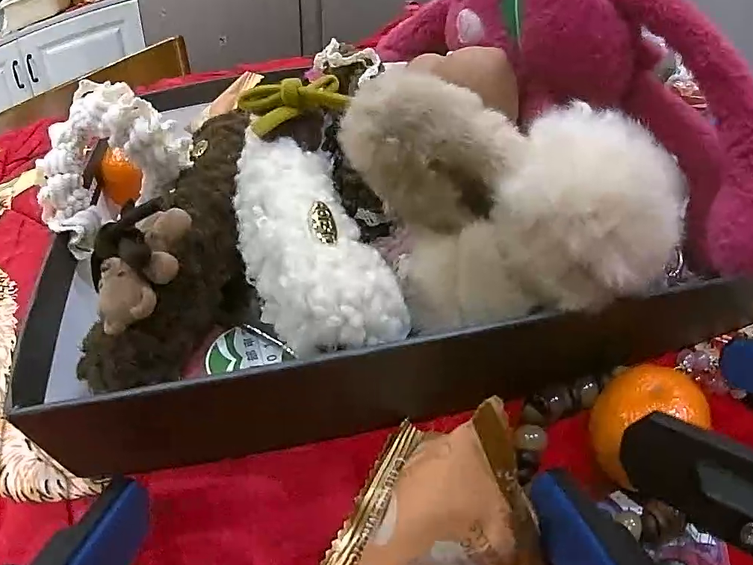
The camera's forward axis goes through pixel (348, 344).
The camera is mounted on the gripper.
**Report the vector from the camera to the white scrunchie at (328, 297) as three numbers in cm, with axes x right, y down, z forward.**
(-0.2, -1.0, 10.2)

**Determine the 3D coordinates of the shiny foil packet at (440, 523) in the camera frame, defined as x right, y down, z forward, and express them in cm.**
(2.1, 3.7, 8.9)

